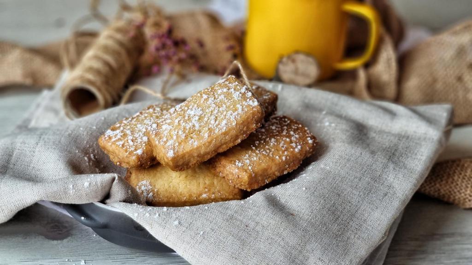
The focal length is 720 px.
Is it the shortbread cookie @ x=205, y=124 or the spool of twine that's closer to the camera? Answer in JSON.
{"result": "shortbread cookie"}
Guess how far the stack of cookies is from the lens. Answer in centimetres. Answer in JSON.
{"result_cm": 37.2}
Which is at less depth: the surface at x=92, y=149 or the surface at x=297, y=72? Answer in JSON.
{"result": "surface at x=92, y=149"}
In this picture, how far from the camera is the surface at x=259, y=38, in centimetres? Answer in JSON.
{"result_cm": 56.0}
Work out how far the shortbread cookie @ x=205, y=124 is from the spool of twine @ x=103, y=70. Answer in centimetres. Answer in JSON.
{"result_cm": 17.2}
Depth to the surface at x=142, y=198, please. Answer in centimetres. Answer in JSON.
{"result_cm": 37.9}
